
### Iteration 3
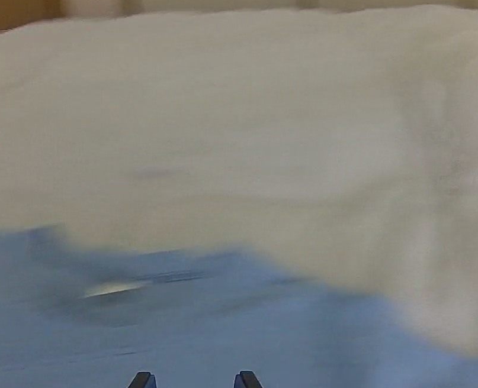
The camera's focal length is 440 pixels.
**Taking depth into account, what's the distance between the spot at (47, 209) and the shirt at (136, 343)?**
approx. 21 cm

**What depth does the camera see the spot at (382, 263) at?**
approx. 36 cm

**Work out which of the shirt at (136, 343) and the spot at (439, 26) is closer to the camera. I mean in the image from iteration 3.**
the shirt at (136, 343)

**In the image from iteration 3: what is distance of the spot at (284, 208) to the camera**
approx. 42 cm


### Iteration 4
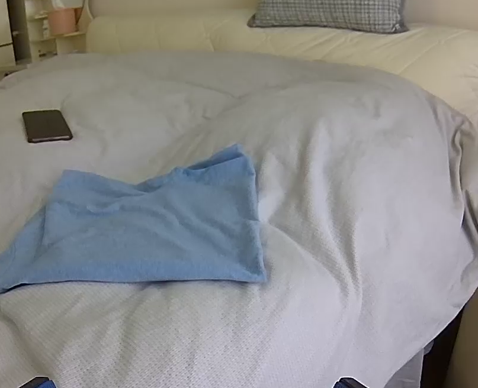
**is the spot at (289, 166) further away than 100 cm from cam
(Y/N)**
N

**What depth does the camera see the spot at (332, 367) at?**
approx. 42 cm

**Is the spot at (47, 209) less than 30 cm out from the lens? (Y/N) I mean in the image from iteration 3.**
N

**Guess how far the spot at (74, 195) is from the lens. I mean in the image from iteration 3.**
approx. 45 cm

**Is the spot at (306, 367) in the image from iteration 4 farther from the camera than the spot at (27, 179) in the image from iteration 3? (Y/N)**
N

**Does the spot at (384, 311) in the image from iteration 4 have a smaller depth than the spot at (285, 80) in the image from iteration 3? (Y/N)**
Y

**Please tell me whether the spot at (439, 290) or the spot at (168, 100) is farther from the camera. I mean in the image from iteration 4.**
the spot at (168, 100)

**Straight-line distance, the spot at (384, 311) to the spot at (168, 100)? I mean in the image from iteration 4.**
approx. 55 cm

